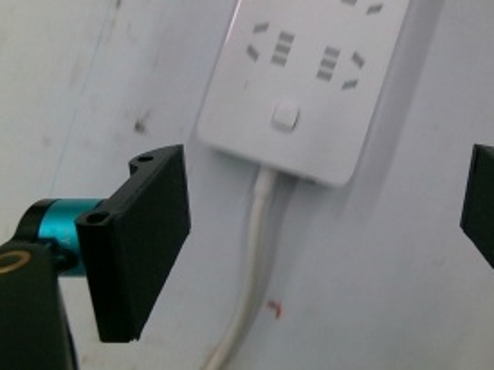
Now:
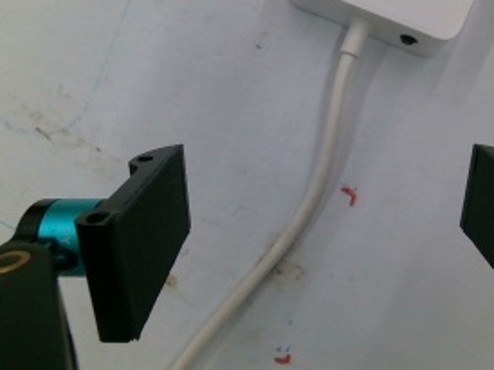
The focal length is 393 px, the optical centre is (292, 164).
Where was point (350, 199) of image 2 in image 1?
[276, 313]
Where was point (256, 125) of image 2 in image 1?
[188, 253]
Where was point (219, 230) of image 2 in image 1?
[161, 347]
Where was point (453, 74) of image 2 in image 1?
[357, 198]
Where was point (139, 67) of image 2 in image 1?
hidden
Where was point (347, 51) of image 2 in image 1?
[258, 192]
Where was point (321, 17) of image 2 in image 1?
[238, 155]
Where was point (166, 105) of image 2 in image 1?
hidden
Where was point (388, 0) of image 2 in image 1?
[287, 155]
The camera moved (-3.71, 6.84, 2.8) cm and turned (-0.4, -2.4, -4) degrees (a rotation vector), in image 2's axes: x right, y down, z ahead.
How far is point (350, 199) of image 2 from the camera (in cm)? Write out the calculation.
In image 1: (276, 313)
Lens distortion: small
Without the rotation = (276, 313) rotated by (0.4, 2.4, 4) degrees = (282, 309)
Parallax in y = 309 - 199 = 110 px
Pixels from centre = 309 - 164 = 145 px
Depth = (focal length × move down - pixels from centre × move ahead) / parallax = (393 × 6.84 - 145 × 2.8) / 110 = (2688.12 - 406) / 110 = 2282.12 / 110 = 20.7 cm
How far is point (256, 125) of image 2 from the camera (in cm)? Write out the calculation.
In image 1: (188, 253)
Lens distortion: small
Without the rotation = (188, 253) rotated by (0.4, 2.4, 4) degrees = (200, 242)
Parallax in y = 242 - 125 = 117 px
Pixels from centre = 242 - 164 = 78 px
Depth = (focal length × move down - pixels from centre × move ahead) / parallax = (393 × 6.84 - 78 × 2.8) / 117 = (2688.12 - 218.4) / 117 = 2469.72 / 117 = 21.1 cm
